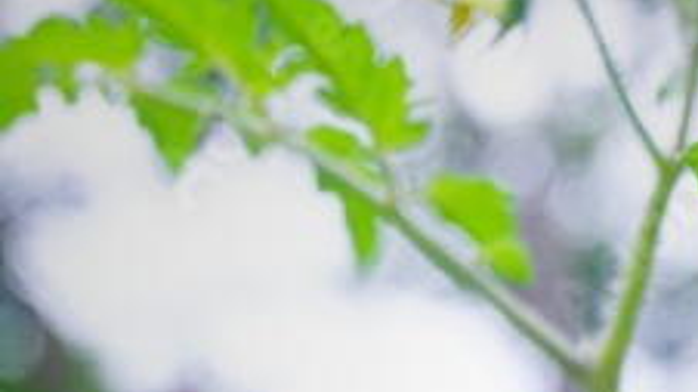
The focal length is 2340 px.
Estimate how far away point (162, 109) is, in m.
0.49
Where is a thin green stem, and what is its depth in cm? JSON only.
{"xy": [387, 211], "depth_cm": 46.8}
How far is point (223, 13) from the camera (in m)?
0.46
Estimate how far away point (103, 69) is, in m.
0.48
